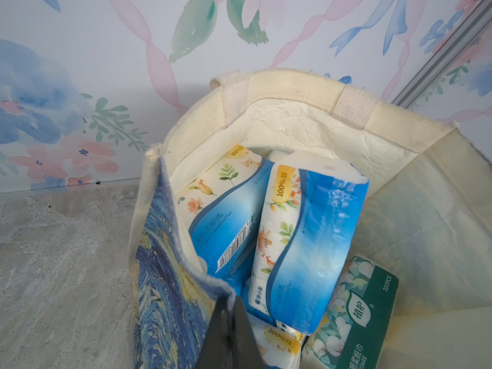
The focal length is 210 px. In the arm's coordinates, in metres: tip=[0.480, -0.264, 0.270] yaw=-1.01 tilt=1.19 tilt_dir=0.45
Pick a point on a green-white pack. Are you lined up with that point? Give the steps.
Green-white pack: pixel (358, 319)
Going straight down, the gripper lands at: (183, 351)
Offset right in the picture ≈ 0.168 m
Offset up in the picture ≈ 0.019 m
Picture right, in the arm's axes = (cos(yaw), sin(yaw)) = (cos(-1.01), sin(-1.01)) = (0.532, -0.847)
Picture up, in the arm's axes = (-sin(yaw), cos(yaw)) = (0.847, 0.532)
Move = offset right × picture right + offset up × picture up = 0.168 × (0.532, -0.847) + 0.019 × (0.847, 0.532) = (0.105, -0.132) m
Target = tip + move = (0.480, -0.264) + (0.105, -0.132) = (0.585, -0.396) m
Distance to move = √(0.105² + (-0.132)²) = 0.169 m
Lined up (within 0.02 m)? 0.169 ≥ 0.02, so no
